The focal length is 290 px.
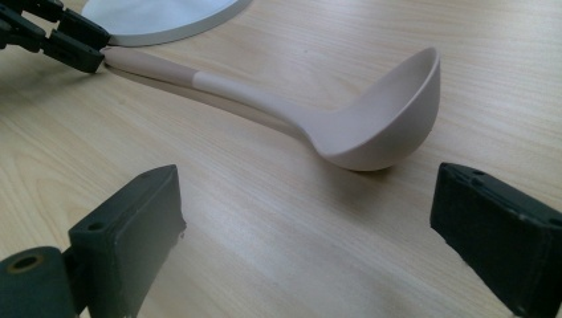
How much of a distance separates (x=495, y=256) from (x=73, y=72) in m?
0.345

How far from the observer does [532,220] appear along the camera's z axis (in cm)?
6.2

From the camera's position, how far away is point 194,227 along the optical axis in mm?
160

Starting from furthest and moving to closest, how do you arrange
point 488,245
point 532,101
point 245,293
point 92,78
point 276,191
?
point 92,78 > point 532,101 > point 276,191 > point 245,293 > point 488,245

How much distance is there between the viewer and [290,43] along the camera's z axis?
26.4 centimetres

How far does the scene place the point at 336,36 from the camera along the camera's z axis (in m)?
0.263

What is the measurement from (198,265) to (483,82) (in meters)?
0.224

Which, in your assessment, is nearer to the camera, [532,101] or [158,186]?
[158,186]

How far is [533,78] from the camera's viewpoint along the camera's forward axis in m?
0.202

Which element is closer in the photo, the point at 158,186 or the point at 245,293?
the point at 158,186

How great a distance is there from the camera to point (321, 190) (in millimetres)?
166

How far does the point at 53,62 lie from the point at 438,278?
37.7 centimetres

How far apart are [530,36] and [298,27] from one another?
0.632 feet

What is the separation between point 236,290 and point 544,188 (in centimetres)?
16.8

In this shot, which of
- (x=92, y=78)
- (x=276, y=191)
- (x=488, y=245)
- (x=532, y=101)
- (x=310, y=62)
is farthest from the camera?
(x=92, y=78)

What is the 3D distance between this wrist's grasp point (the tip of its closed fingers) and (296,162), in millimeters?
68

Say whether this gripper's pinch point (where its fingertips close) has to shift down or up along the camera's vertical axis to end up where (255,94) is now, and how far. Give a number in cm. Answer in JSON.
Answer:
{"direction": "up", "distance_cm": 5.4}

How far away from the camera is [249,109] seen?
8.44 inches

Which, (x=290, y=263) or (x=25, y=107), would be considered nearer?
(x=290, y=263)

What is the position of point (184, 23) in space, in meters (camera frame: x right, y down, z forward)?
(-0.097, -0.137, 0.291)

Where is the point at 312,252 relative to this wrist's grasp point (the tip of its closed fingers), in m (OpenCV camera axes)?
(0.007, 0.041, 0.032)

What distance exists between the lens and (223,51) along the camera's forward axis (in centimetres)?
26.9

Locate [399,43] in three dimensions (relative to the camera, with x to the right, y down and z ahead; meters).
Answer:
(0.102, -0.099, 0.246)

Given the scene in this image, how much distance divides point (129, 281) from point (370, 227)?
0.386ft

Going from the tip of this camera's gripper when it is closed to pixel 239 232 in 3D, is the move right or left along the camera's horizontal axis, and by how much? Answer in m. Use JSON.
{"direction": "left", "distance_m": 0.031}

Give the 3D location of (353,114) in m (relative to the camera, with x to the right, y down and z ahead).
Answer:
(0.049, -0.029, 0.193)

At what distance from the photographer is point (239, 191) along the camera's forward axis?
0.171 metres
